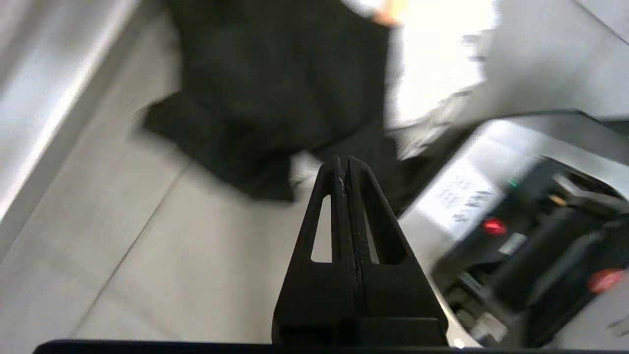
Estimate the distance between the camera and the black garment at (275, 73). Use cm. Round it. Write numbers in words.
Forty centimetres.
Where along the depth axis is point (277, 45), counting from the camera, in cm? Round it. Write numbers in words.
Thirty-nine centimetres.
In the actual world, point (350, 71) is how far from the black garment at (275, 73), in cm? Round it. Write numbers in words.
Nine centimetres.
